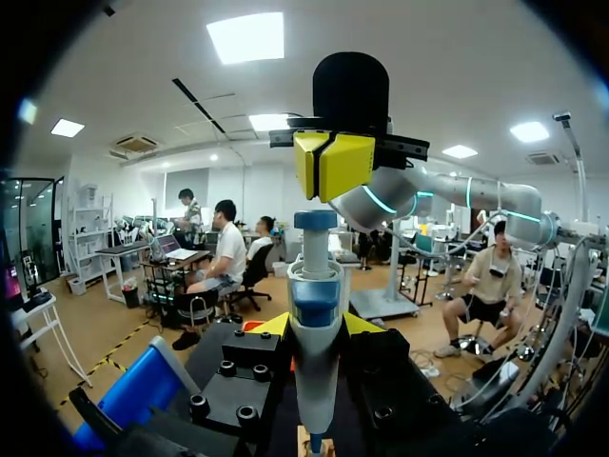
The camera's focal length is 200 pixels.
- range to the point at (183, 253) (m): 1.89
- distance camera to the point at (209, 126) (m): 2.58
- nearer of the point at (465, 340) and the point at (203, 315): point at (203, 315)
